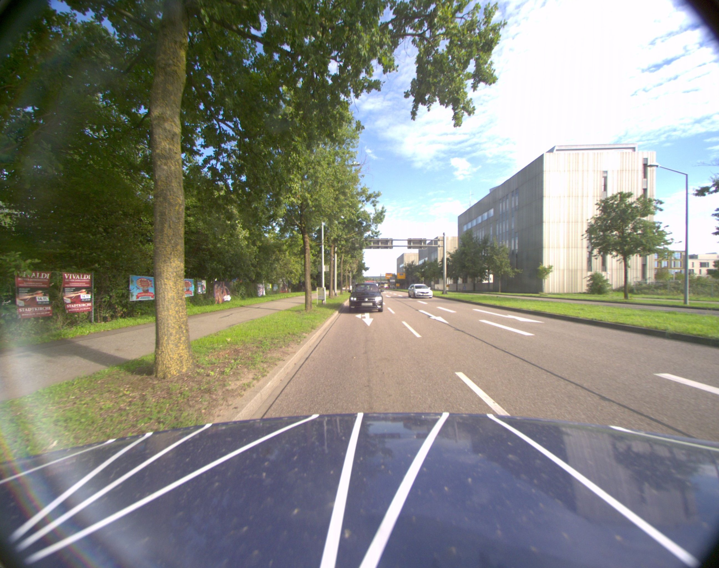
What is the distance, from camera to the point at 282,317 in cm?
1168

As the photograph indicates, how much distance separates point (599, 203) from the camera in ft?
75.8

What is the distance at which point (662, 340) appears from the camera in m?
6.47

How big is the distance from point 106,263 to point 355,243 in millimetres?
18101

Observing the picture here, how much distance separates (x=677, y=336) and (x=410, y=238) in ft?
77.8

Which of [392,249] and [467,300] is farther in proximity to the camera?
[392,249]

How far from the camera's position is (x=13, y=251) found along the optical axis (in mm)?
8456

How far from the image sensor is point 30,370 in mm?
4597

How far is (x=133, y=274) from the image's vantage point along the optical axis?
10243 millimetres

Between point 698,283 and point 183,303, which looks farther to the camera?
point 698,283

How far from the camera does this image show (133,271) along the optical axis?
1126 centimetres

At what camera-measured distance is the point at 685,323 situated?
25.9 feet

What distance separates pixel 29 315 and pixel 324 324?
25.4 feet

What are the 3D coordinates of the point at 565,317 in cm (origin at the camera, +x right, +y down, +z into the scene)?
(810, 120, 1000)

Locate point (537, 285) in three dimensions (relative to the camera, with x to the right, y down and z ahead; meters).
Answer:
(30.56, -0.24, 43.65)

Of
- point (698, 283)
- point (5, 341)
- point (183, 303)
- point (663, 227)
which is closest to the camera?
point (5, 341)

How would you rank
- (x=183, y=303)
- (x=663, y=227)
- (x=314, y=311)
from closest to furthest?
(x=314, y=311), (x=183, y=303), (x=663, y=227)

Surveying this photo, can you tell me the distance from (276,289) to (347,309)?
92.0 ft

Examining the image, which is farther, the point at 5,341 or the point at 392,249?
the point at 392,249

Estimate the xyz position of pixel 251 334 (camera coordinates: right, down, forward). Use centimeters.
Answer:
(-345, 149, 799)

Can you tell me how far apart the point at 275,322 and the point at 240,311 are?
4.91m

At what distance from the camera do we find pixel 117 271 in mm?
10691

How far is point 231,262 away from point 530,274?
48.3m
